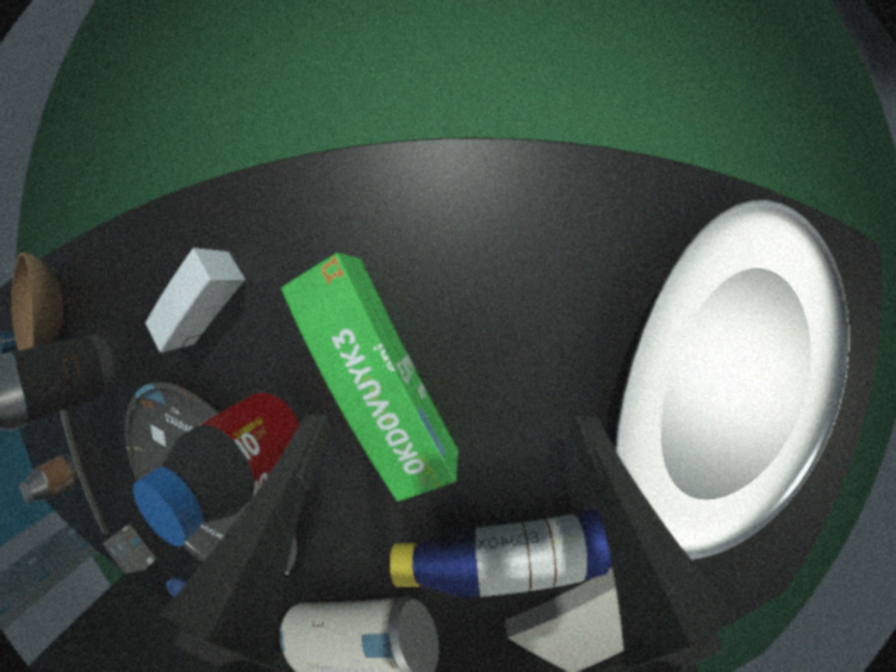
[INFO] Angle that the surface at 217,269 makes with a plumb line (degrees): 0 degrees
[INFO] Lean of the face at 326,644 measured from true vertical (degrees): 37 degrees
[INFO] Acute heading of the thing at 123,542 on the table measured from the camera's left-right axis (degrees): 32 degrees
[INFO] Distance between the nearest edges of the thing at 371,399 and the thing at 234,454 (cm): 4.0 cm
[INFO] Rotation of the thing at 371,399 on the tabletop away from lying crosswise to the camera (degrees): 64 degrees
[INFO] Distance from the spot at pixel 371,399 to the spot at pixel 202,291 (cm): 11.3 cm
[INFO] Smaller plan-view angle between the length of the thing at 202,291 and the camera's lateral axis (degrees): 38 degrees
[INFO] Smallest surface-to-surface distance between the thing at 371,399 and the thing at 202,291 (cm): 4.8 cm
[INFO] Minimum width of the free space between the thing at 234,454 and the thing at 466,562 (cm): 8.2 cm
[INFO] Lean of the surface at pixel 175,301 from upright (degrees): 90 degrees
